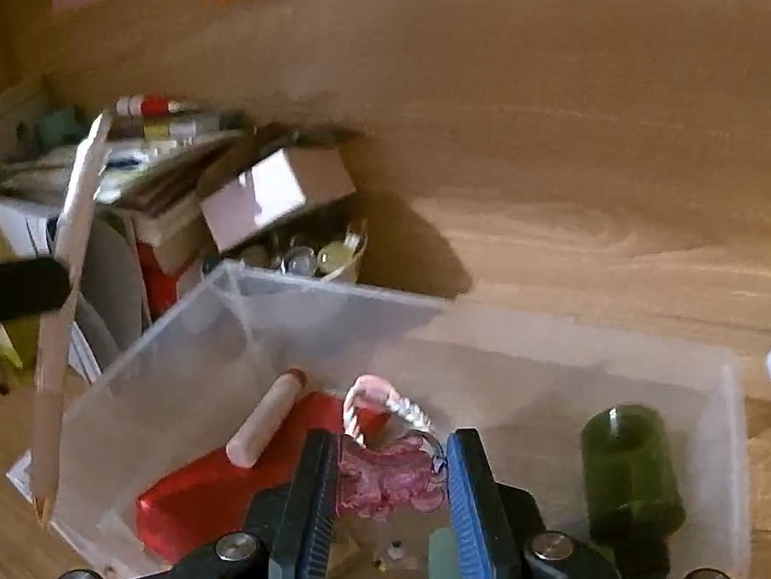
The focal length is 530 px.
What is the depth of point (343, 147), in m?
0.34
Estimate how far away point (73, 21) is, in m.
0.35
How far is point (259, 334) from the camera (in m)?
0.30
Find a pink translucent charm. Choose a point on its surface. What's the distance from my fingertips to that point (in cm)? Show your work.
Where the fingertips would meet: at (391, 462), depth ≈ 12.9 cm
Pink translucent charm: at (407, 473), depth ≈ 13.0 cm
Forward = object depth - fingertip depth = 13.0 - 12.9 = 0.1 cm
Right of the fingertips ≈ 0.4 cm
Down from the fingertips ≈ 0.3 cm
Straight-line distance = √(forward² + right² + down²) = √(0.1² + 0.4² + 0.3²) = 0.5 cm
